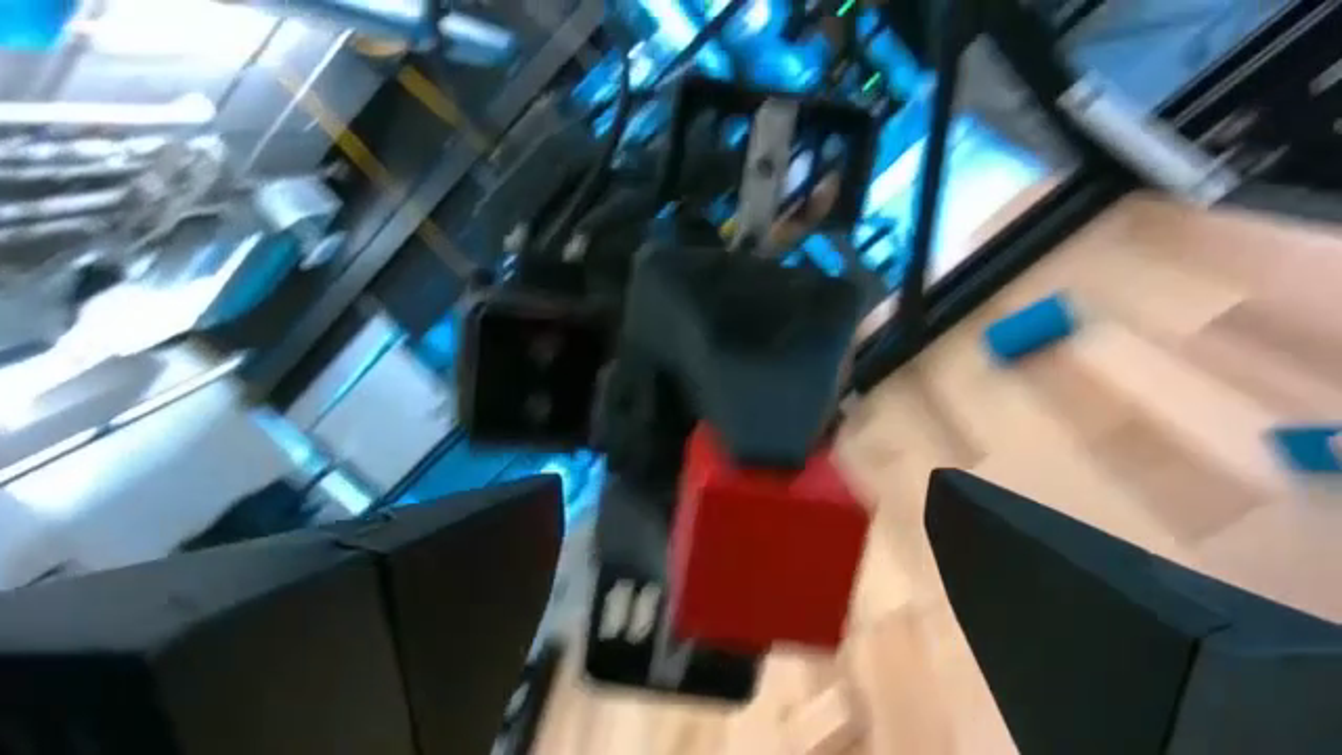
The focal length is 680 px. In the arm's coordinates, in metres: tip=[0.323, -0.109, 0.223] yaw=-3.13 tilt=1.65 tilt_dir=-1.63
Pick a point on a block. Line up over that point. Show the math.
Block: pixel (766, 535)
Where the gripper would land: (763, 529)
Gap right in the picture ≈ -0.001 m
Gap up in the picture ≈ 0.003 m
Picture right, in the arm's axes = (cos(yaw), sin(yaw)) = (cos(-3.13), sin(-3.13)) = (-1.000, -0.012)
Picture up, in the arm's axes = (-sin(yaw), cos(yaw)) = (0.012, -1.000)
Move = gap right × picture right + gap up × picture up = -0.001 × (-1.000, -0.012) + 0.003 × (0.012, -1.000) = (0.001, -0.003) m
New position = tip + move = (0.323, -0.109) + (0.001, -0.003) = (0.324, -0.112) m
Distance to move = √(0.001² + (-0.003)²) = 0.003 m
Already lined up (within 0.02 m)? 0.003 < 0.02, so yes
